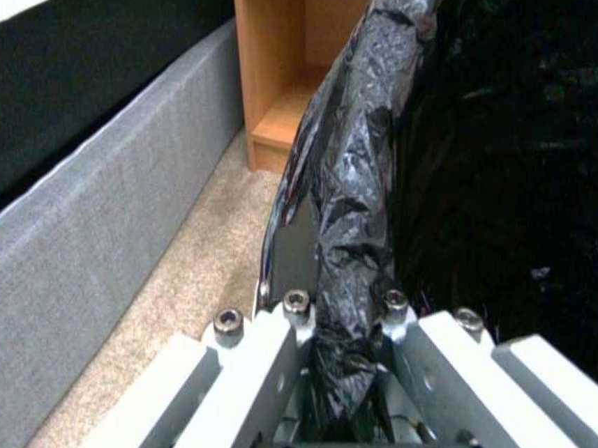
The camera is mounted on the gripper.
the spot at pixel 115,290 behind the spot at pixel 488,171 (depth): 10.5 inches
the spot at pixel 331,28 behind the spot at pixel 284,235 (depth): 28.8 inches
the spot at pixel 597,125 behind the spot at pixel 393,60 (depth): 2.8 inches
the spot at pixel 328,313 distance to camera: 3.8 inches
